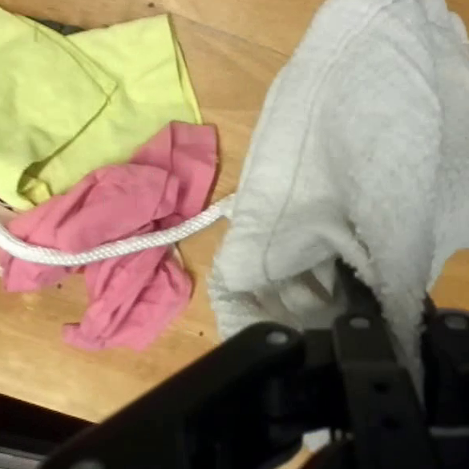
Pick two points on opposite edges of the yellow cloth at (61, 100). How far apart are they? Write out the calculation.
Physical span ≈ 15.1 cm
Opposite edges: (20, 16), (95, 168)
Apparent span = √((95 − 20)² + (168 − 16)²) = 169 px
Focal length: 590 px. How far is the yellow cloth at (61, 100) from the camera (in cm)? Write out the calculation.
Distance from the camera = focal length × physical span ÷ apparent span = 590 × 15.1 ÷ 169 = 52.7 cm
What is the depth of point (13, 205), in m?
0.486
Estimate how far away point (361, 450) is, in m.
0.082
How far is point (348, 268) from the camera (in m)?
0.157
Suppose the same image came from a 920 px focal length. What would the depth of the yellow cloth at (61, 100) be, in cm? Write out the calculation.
Distance from the camera = focal length × physical span ÷ apparent span = 920 × 15.1 ÷ 169 = 82.2 cm
